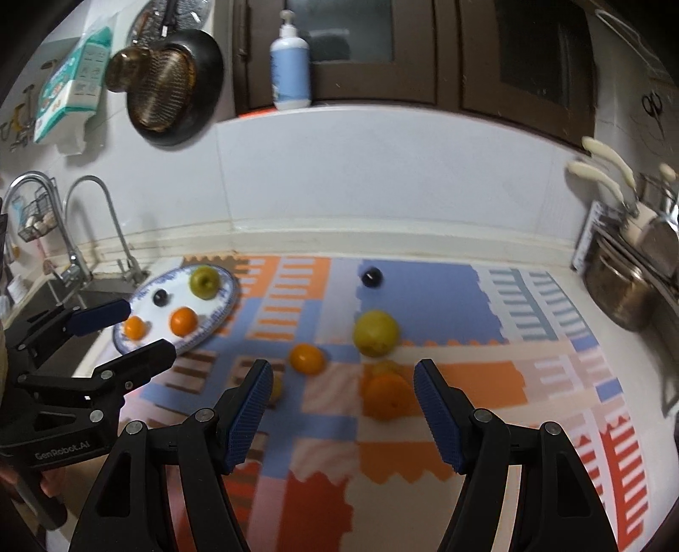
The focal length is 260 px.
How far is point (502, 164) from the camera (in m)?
0.34
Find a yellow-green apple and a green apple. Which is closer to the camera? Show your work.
Yellow-green apple: at (376, 332), depth ≈ 25.2 cm
Green apple: at (205, 281), depth ≈ 33.9 cm
Compare the depths: 25.2 < 33.9
Closer to the camera: yellow-green apple
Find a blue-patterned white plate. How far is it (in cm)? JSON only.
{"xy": [147, 293], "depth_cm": 36.2}
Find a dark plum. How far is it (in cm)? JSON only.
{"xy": [371, 277], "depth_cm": 36.3}
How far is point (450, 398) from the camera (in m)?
0.09
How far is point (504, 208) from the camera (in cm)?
38.8
